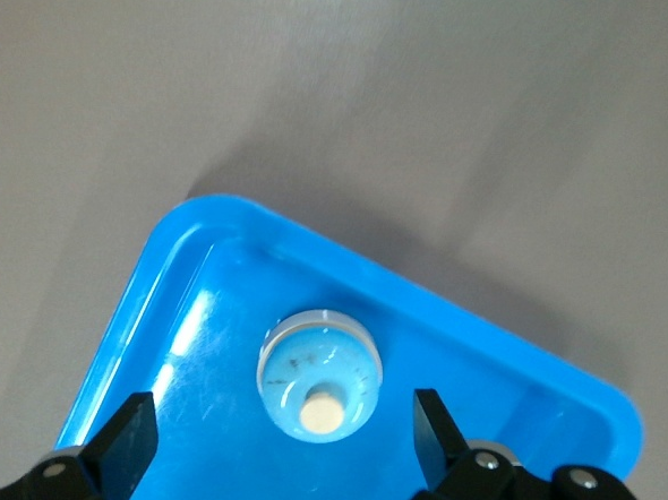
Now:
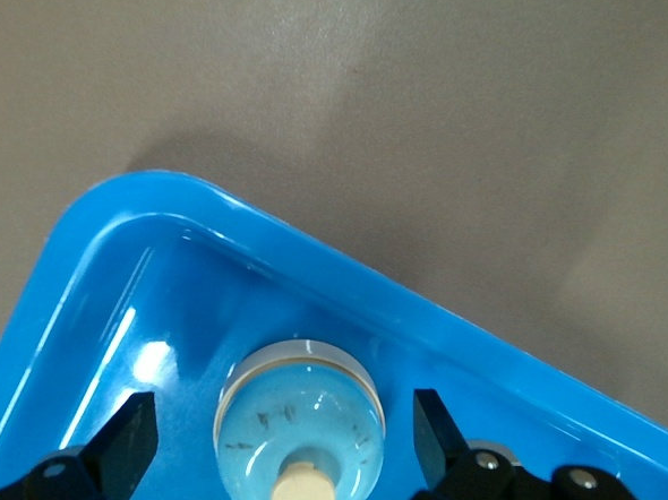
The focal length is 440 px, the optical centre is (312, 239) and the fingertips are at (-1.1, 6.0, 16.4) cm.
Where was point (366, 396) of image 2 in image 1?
[366, 348]
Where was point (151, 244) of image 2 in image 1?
[212, 242]
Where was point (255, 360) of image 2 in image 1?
[287, 324]
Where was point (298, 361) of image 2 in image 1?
[318, 325]
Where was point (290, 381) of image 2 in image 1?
[312, 339]
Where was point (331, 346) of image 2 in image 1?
[341, 314]
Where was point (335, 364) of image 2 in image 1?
[344, 327]
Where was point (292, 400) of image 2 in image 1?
[314, 351]
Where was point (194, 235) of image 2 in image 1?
[242, 234]
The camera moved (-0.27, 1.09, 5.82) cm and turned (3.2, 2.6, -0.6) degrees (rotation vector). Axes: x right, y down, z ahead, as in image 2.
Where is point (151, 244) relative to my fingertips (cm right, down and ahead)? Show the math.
Same point in image 1: (212, 242)
Lens distortion: small
With the camera's turn undone = (212, 242) rotated by (-3.2, -2.6, 0.6) degrees = (190, 266)
Shift in x = 190 - 151 = 39 px
Pixels from centre = 190 - 312 = -122 px
Depth = (focal length * move right - pixels from centre * move ahead) / shift = (440 * (-0.27) - (-122) * 5.82) / 39 = (-118.8 - (-710.04)) / 39 = 591.24 / 39 = 15.2 cm
Right of the camera = (x - centre x) * depth / focal length = (151 - 312) * 15.2 / 440 = -5.6 cm
Down from the camera = (y - centre y) * depth / focal length = (244 - 239) * 15.2 / 440 = 0.2 cm
Offset = (right, down, depth) - fingertips = (-5.6, 0.2, 15.2) - (-1.1, 6.0, 16.4) = (-4.5, -5.8, -1.2) cm
Is that point where the fingertips would close? no
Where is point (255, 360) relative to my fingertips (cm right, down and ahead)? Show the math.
Same point in image 1: (287, 324)
Lens distortion: small
With the camera's turn undone = (287, 324) rotated by (-3.2, -2.6, 0.6) degrees = (265, 350)
Shift in x = 265 - 255 = 10 px
Pixels from centre = 265 - 312 = -47 px
Depth = (focal length * move right - pixels from centre * move ahead) / shift = (440 * (-0.27) - (-47) * 5.82) / 10 = (-118.8 - (-273.54)) / 10 = 154.74 / 10 = 15.5 cm
Right of the camera = (x - centre x) * depth / focal length = (255 - 312) * 15.5 / 440 = -2.0 cm
Down from the camera = (y - centre y) * depth / focal length = (360 - 239) * 15.5 / 440 = 4.3 cm
Offset = (right, down, depth) - fingertips = (-2.0, 4.3, 15.5) - (-1.1, 6.0, 16.4) = (-0.9, -1.7, -0.9) cm
Is that point where the fingertips would close? maybe
